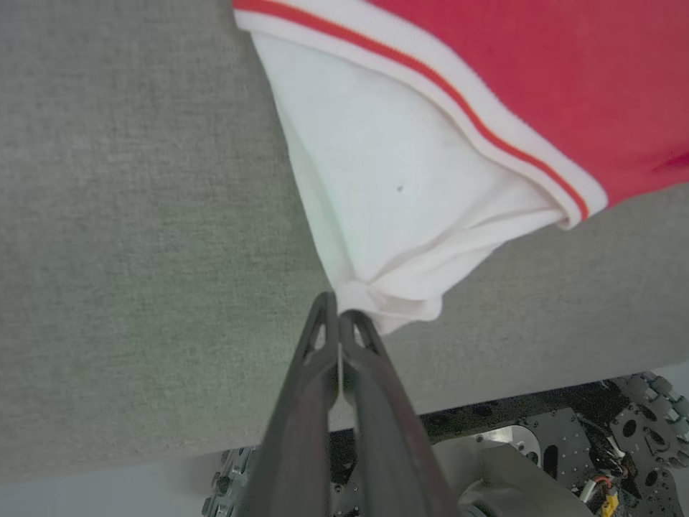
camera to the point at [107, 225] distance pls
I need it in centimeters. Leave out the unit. 12
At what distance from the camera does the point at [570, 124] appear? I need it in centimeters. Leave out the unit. 13
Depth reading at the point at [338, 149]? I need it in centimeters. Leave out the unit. 11
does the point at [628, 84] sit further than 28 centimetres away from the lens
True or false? false
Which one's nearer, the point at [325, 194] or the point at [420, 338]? point at [325, 194]
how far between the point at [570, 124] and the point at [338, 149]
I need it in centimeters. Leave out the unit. 9
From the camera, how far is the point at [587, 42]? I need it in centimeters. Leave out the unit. 12
